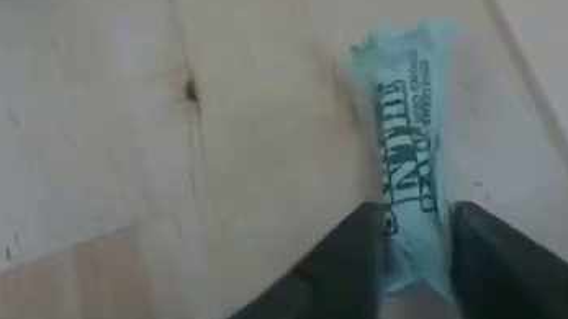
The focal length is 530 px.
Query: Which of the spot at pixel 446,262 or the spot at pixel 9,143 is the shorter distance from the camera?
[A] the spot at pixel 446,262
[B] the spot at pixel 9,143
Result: [A]
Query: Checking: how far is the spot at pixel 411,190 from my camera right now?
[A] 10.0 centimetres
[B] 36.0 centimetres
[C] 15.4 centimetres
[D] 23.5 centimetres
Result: [A]
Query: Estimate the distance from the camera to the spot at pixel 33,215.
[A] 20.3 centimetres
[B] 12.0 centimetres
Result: [B]
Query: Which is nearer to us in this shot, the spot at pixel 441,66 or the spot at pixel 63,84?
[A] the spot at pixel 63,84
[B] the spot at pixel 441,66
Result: [B]
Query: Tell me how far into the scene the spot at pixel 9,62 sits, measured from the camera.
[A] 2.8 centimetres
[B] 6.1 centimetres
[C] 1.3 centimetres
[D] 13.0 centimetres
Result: [D]
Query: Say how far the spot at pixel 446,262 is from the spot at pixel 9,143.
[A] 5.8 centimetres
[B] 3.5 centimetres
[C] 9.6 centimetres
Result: [C]
